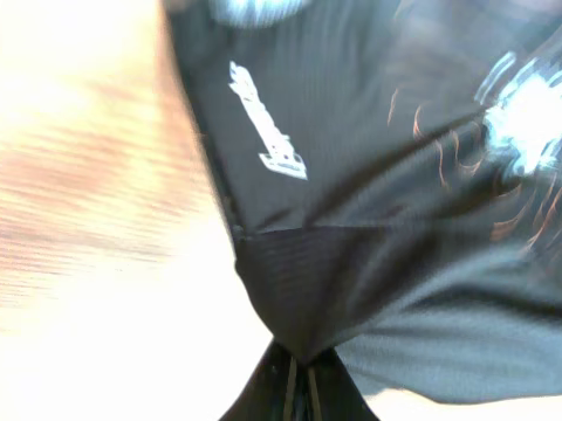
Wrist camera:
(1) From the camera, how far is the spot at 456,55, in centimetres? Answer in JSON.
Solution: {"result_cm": 20.0}
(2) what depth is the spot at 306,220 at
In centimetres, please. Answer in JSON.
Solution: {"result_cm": 21.7}
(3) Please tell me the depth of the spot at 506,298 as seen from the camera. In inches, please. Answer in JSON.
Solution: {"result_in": 9.9}
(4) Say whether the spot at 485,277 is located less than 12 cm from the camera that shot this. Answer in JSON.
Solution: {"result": false}
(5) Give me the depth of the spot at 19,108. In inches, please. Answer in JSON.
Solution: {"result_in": 7.1}
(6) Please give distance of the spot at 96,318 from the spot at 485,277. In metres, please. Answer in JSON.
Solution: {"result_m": 0.240}
